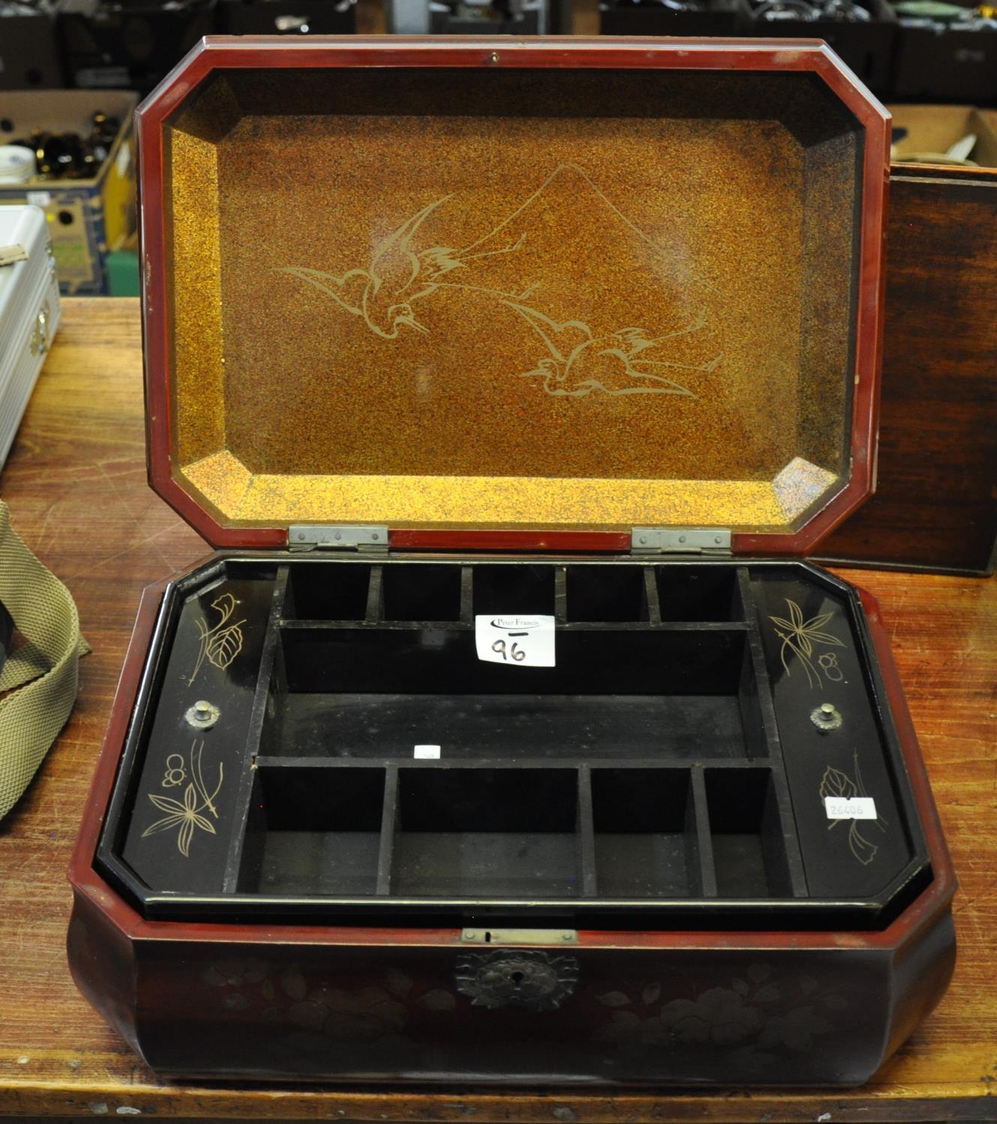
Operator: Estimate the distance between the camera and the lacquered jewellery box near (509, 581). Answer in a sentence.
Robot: The camera's distance to the lacquered jewellery box near (509, 581) comes out to 910 millimeters.
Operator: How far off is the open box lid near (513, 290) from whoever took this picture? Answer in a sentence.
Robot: The range from the camera to the open box lid near (513, 290) is 896 millimeters.
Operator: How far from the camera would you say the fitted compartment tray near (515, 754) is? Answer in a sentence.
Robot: In camera coordinates, the fitted compartment tray near (515, 754) has a depth of 883 millimeters.
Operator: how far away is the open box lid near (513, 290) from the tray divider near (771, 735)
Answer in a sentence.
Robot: The estimated distance from the open box lid near (513, 290) to the tray divider near (771, 735) is 231 millimeters.
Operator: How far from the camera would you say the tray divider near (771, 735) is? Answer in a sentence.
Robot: From where the picture was taken, the tray divider near (771, 735) is about 838 millimeters away.
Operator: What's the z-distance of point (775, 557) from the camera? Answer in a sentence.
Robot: The distance from the camera to point (775, 557) is 906 millimeters.
